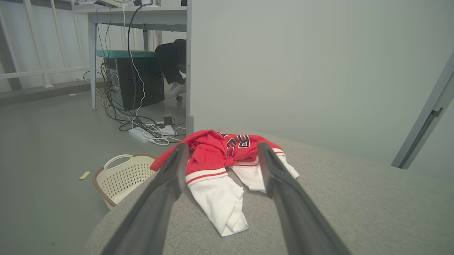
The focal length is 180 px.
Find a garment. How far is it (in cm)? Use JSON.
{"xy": [171, 51], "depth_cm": 166.3}
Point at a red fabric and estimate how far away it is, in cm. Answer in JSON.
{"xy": [215, 155], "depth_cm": 34.0}
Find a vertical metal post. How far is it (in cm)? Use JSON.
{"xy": [38, 44], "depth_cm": 154.4}
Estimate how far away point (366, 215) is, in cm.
27.4
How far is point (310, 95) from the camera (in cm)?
72.1
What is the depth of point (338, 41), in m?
0.62
